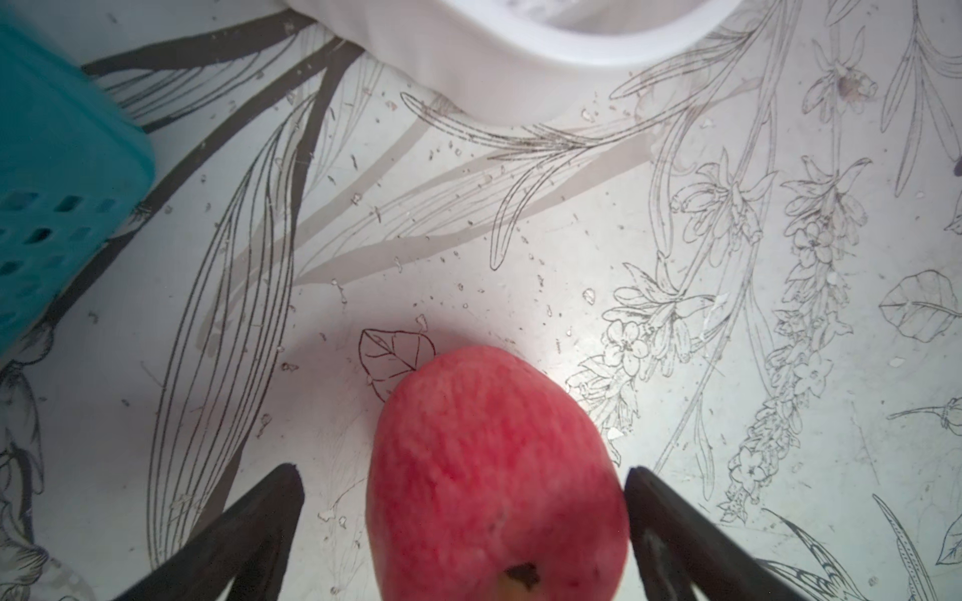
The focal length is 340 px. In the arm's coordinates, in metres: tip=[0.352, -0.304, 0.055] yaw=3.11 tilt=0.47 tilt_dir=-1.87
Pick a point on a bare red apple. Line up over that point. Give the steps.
Bare red apple: at (495, 468)
Going straight down, the gripper lands at: (465, 485)
Error right in the picture ≈ 0.004 m
Error up in the picture ≈ 0.015 m
Picture right, in the arm's axes = (cos(yaw), sin(yaw)) = (cos(3.11), sin(3.11)) = (-1.000, 0.032)
Picture up, in the arm's axes = (-sin(yaw), cos(yaw)) = (-0.032, -1.000)
Move = error right × picture right + error up × picture up = 0.004 × (-1.000, 0.032) + 0.015 × (-0.032, -1.000) = (-0.004, -0.015) m
New position = tip + move = (0.352, -0.304) + (-0.004, -0.015) = (0.348, -0.319) m
Length of the move = √((-0.004)² + (-0.015)²) = 0.016 m
Lined up already (within 0.02 m)? 0.016 < 0.02, so yes
